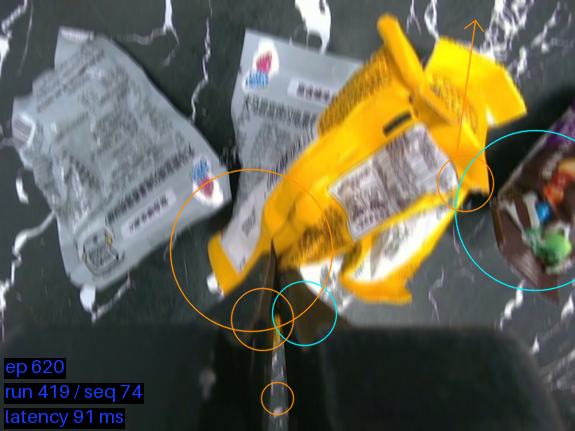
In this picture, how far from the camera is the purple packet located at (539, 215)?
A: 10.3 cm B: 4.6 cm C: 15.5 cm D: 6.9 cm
C

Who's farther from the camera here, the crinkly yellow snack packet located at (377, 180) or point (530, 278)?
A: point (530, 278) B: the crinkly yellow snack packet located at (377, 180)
A

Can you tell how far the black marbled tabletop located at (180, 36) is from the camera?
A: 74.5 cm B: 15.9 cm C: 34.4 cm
B

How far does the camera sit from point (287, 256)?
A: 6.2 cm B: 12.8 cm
B

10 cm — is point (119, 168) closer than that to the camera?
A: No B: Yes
A

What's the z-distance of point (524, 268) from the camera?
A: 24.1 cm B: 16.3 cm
B

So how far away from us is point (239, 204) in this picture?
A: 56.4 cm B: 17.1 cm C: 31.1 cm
B

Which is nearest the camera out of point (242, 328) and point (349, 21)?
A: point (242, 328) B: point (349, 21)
A

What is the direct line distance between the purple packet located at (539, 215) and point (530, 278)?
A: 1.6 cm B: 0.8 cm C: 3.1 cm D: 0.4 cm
C

